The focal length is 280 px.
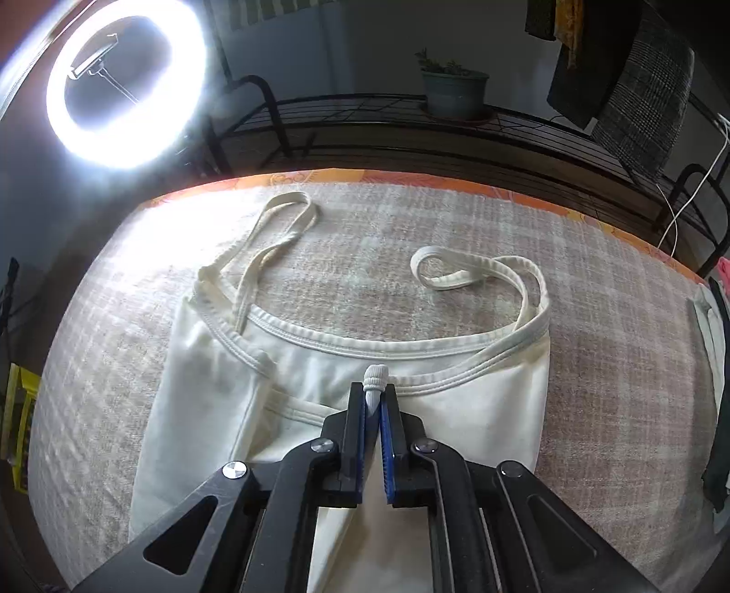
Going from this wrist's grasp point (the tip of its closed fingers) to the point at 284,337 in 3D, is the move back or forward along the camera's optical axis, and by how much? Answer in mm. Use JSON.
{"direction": "forward", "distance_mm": 33}

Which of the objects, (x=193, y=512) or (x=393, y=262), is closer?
(x=193, y=512)

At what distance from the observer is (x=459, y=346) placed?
0.142 metres

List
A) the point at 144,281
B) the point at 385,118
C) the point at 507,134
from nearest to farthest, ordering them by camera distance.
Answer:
the point at 144,281
the point at 507,134
the point at 385,118

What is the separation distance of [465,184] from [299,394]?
214 mm

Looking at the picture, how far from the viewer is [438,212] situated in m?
0.203

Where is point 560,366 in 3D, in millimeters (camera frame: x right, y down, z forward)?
(110, 29, 131)

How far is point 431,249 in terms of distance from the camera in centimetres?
17.3

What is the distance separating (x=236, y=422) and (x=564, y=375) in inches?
7.09

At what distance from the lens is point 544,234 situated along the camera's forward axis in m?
0.181

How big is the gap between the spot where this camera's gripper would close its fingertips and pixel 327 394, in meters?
0.024

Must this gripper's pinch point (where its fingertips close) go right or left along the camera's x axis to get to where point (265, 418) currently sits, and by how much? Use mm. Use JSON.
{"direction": "left", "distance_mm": 54}

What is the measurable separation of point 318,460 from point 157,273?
26.6 cm

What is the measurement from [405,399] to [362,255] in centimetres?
10.3

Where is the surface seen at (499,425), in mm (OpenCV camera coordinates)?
(61, 51, 113)

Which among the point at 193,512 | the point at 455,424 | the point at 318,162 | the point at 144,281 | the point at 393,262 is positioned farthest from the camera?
the point at 318,162

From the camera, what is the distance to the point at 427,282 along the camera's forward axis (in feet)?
0.549

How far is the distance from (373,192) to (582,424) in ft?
0.753

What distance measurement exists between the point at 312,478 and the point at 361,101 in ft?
2.685

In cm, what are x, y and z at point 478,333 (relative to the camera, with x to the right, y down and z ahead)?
(6.2, 1.0, 15.0)

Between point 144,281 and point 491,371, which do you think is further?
point 144,281

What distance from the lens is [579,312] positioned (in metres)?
0.145

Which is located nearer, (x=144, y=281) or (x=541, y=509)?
(x=541, y=509)

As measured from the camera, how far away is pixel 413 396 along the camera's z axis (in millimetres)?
132

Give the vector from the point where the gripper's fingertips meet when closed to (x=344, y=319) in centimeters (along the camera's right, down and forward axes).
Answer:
(-1.5, -3.4, 3.7)

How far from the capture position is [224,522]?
44 millimetres

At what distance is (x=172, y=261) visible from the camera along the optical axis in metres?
0.229
